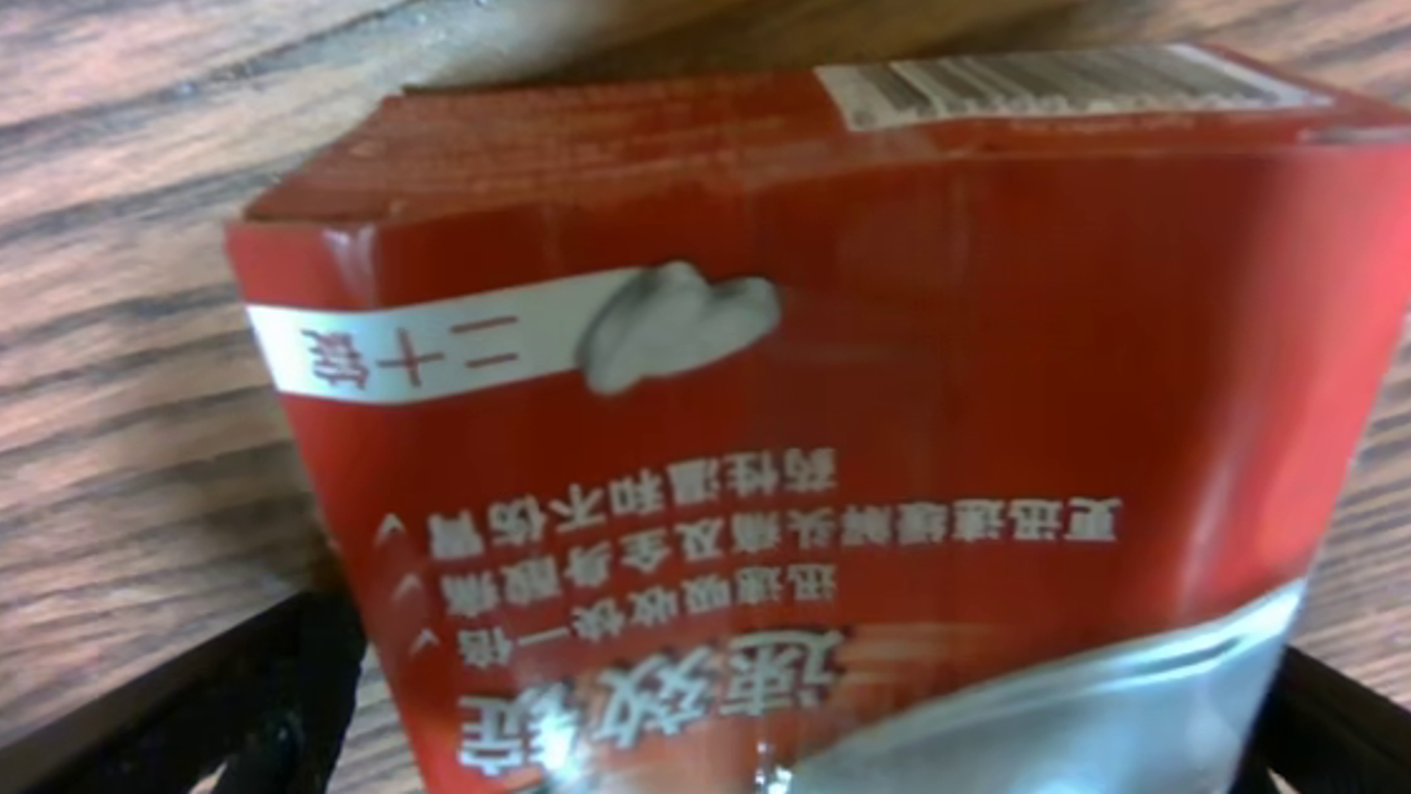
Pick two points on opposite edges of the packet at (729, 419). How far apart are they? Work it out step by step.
Physical size ≈ 6.9 cm
Opposite edges: (291, 419), (1364, 419)
Size in pixels = 1364 - 291 = 1073 px
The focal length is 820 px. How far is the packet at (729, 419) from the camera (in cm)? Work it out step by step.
Distance = focal length × physical size / size in pixels = 820 × 6.9 / 1073 = 5.3 cm
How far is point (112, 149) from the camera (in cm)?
7.2
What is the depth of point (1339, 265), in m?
0.048
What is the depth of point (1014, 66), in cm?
6.6
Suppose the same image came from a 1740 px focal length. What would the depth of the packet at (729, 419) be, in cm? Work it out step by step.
Distance = focal length × physical size / size in pixels = 1740 × 6.9 / 1073 = 11.2 cm
